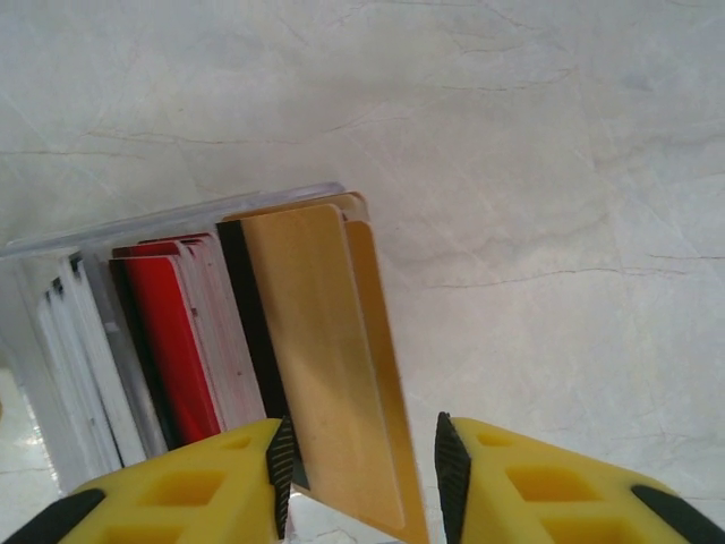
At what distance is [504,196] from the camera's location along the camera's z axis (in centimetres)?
17.5

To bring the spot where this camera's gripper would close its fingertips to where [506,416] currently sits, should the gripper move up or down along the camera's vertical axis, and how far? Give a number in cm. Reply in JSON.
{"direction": "down", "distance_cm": 2.7}

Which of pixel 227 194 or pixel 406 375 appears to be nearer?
pixel 227 194

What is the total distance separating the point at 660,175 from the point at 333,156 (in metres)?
0.135

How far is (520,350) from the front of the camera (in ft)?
0.618

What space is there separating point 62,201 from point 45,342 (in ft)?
0.164

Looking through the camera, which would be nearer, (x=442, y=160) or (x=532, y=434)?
(x=442, y=160)

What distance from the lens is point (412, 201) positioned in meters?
0.171

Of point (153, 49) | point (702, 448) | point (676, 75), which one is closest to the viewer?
point (153, 49)

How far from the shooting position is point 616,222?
18.3 cm

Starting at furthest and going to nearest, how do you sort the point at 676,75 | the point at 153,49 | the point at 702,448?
the point at 702,448
the point at 676,75
the point at 153,49

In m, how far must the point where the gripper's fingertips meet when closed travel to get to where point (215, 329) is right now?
0.050

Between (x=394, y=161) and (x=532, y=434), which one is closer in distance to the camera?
(x=394, y=161)

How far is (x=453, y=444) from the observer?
3.11 inches

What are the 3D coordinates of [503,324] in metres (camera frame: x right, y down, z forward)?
(0.061, 0.021, 0.185)

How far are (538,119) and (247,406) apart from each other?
5.81 inches

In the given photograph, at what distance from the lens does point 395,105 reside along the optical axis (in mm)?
164

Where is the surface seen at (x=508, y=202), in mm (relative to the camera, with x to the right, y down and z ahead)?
(60, -28, 176)

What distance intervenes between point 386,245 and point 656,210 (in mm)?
116

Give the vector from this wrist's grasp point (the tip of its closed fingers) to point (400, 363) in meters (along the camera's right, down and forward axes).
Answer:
(0.016, 0.002, 0.090)

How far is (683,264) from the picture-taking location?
191 millimetres

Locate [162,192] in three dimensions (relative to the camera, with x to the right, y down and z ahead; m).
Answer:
(-0.070, -0.029, 0.159)

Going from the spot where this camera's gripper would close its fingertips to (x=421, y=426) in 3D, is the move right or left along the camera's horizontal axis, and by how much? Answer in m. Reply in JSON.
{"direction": "right", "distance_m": 0.026}

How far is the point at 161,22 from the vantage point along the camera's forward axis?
14.9 centimetres

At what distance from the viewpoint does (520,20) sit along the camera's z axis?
164mm

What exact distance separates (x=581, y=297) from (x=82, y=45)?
21.0 cm

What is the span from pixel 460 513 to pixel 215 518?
4.2 centimetres
